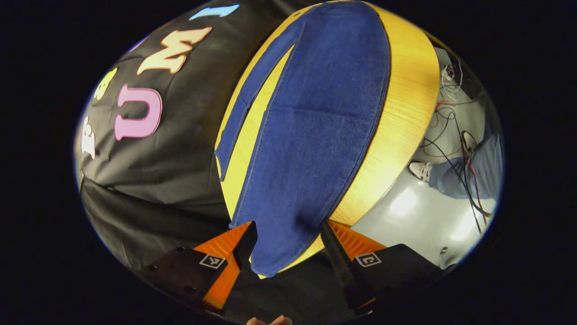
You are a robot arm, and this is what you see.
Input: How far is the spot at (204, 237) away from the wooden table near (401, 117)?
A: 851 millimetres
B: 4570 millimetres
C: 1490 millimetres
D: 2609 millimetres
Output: A
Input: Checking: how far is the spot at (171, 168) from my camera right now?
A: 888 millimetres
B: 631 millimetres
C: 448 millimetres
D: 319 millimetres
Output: B
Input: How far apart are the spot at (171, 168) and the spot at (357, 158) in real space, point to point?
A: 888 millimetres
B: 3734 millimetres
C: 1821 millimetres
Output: A
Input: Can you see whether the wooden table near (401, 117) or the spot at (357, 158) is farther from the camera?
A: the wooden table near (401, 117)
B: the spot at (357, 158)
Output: B
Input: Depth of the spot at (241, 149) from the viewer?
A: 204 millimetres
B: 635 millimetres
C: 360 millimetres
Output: C
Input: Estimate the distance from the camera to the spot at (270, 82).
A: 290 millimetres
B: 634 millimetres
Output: A
